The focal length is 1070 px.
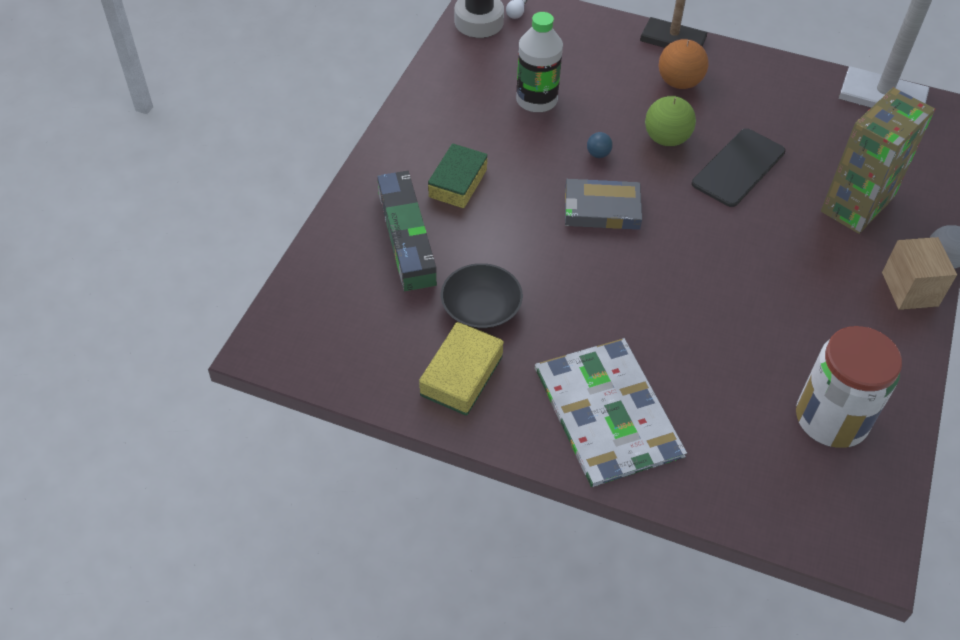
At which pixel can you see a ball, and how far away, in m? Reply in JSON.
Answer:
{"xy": [599, 145], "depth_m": 1.542}

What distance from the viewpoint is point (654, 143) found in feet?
5.223

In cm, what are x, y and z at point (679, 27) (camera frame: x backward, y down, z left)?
(-171.2, -46.7, -31.8)

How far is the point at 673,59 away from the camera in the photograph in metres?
1.619

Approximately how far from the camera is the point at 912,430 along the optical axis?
1.295 metres

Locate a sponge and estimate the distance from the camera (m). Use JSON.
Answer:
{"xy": [461, 368], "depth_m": 1.298}

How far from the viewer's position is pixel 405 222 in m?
1.434

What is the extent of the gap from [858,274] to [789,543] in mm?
426

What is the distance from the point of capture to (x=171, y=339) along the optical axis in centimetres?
243.1

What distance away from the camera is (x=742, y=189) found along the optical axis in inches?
60.06

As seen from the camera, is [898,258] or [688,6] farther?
[688,6]

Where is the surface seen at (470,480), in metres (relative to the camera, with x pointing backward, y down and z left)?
(-2.225, 0.333, 0.020)

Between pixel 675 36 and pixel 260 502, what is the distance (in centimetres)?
121.6

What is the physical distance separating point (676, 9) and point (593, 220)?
0.436m

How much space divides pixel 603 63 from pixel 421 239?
0.496m

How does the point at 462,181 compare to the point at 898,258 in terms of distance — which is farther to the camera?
the point at 462,181

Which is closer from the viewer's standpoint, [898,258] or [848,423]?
[848,423]

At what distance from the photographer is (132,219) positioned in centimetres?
265.1

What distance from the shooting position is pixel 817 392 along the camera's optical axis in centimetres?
123.1
